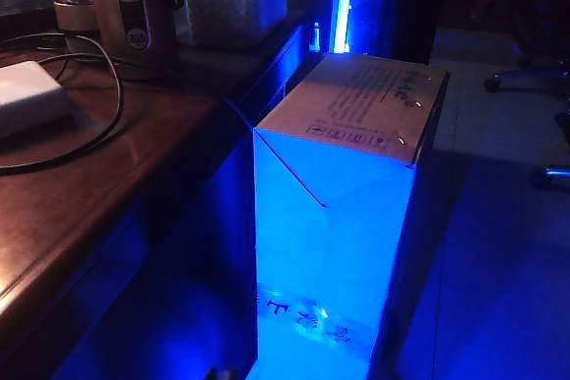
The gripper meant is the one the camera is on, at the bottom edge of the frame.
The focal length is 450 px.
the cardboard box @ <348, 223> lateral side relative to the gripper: right
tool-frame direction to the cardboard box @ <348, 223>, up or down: down
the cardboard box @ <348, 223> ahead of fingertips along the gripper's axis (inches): 8
